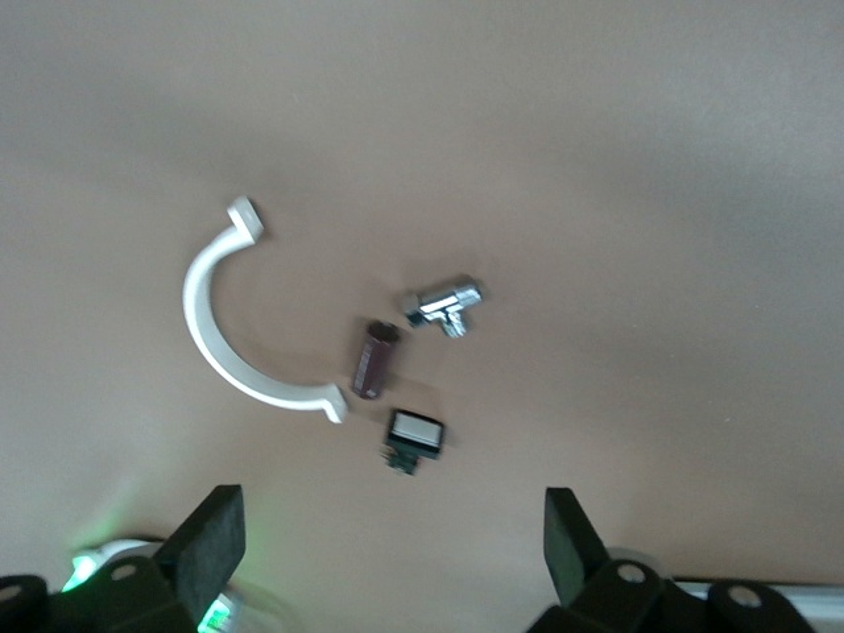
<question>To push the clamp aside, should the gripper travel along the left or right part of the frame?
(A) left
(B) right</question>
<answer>A</answer>
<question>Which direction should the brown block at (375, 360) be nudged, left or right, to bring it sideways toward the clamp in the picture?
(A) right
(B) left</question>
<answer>B</answer>
